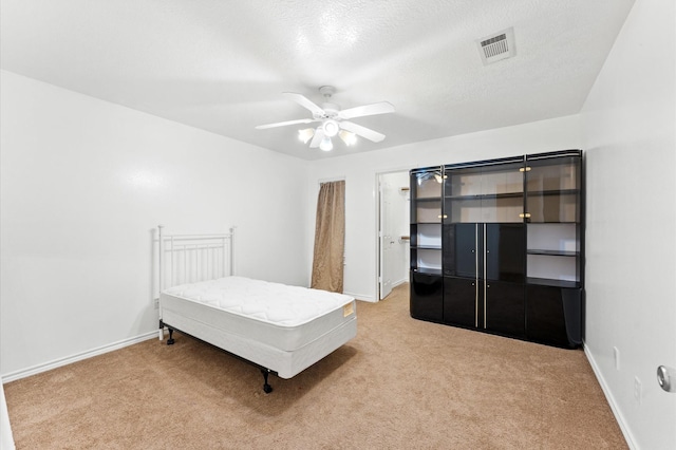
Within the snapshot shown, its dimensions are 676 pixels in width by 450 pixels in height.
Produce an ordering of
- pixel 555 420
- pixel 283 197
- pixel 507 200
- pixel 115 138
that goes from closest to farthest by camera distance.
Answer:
pixel 555 420 < pixel 115 138 < pixel 507 200 < pixel 283 197

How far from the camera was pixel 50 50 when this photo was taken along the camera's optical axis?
86.3 inches

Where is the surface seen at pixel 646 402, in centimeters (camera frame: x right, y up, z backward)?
(164, -94, -161)

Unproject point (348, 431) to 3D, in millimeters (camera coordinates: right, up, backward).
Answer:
(65, -1333, -1956)

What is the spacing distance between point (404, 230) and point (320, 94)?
13.6 ft

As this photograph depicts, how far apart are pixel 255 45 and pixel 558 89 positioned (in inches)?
105

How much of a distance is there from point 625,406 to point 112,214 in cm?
444

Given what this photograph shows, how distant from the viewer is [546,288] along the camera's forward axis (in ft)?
10.6

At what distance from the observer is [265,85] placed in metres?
2.66

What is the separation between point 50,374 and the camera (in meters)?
2.61

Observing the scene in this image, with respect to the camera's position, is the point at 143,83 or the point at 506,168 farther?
the point at 506,168

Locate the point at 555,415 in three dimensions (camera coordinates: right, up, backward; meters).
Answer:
(1.50, -1.31, -2.09)

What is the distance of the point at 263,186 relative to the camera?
473cm

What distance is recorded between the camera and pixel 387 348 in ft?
10.4

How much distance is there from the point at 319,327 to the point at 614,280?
2.17m

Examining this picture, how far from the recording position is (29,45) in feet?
7.04

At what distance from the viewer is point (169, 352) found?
3.06m

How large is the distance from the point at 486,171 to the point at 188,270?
3882 mm

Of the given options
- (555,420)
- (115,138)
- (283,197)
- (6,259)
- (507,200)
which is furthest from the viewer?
(283,197)

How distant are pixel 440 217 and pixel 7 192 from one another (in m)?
4.37

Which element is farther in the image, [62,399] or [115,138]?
[115,138]

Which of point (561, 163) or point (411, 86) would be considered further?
point (561, 163)

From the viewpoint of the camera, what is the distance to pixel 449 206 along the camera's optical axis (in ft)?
13.0
